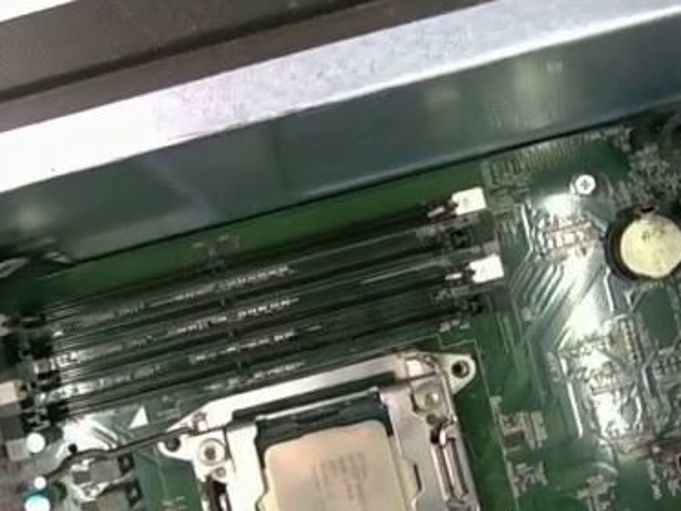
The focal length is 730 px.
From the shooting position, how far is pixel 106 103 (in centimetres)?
8.1

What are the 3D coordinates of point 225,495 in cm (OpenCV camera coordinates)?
(-3.6, 7.5, 22.0)

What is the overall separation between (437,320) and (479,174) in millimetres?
48

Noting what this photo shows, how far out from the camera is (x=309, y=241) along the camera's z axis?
22.8 centimetres

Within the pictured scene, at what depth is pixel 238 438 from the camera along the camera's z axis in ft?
0.72

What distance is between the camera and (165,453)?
0.22 metres

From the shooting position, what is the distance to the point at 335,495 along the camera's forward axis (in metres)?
0.22

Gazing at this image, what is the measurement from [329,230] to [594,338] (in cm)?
9.0

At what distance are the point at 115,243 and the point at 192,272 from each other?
0.083ft

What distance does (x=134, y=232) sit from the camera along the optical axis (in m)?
0.21

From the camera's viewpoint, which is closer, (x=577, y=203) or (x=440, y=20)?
(x=440, y=20)

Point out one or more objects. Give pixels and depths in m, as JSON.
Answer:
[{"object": "coin battery", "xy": [652, 241], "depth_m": 0.229}, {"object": "cpu cover", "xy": [450, 469], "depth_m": 0.222}, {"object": "thin metal lever rod", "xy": [128, 448], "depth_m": 0.222}]

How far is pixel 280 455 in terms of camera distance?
0.717 feet

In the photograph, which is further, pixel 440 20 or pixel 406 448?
pixel 406 448

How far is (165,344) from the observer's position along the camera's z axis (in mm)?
225

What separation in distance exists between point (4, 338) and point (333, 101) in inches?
6.59

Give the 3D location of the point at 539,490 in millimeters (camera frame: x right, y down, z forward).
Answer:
(63, 74, 229)
